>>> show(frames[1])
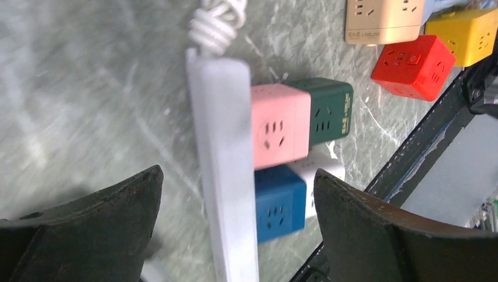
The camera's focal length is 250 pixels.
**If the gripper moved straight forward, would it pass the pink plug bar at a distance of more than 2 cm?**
Yes

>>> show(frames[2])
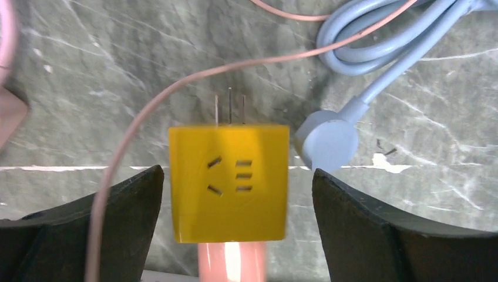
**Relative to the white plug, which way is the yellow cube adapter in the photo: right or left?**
Left

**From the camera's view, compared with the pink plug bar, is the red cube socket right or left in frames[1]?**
Right

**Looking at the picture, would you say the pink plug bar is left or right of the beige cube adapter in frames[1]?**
Left

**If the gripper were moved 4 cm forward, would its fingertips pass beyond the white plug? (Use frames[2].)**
Yes

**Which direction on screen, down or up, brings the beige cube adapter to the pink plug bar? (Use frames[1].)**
Down

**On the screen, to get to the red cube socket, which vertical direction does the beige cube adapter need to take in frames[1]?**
Down

